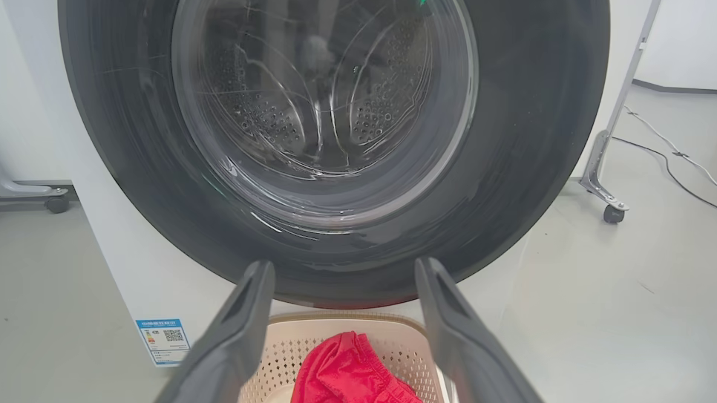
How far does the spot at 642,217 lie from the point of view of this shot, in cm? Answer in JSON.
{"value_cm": 109.3}
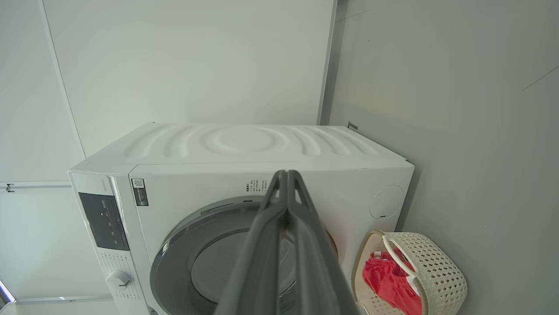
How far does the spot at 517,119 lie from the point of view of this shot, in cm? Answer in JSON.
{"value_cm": 33.4}
